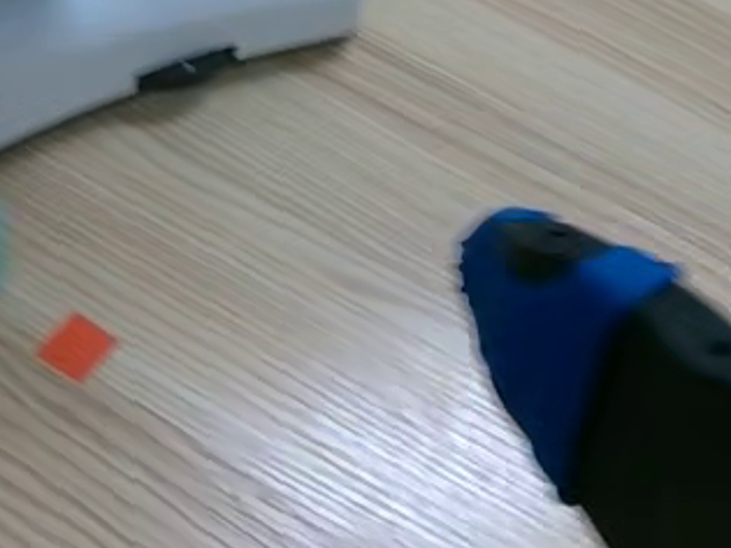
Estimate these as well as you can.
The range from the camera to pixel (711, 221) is 402 millimeters.
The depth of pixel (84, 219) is 325 millimeters.
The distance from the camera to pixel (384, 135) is 380 millimeters.
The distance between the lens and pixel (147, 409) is 297 millimeters.
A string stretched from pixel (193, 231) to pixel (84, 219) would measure 40 millimeters.
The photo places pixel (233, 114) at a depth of 366 millimeters.
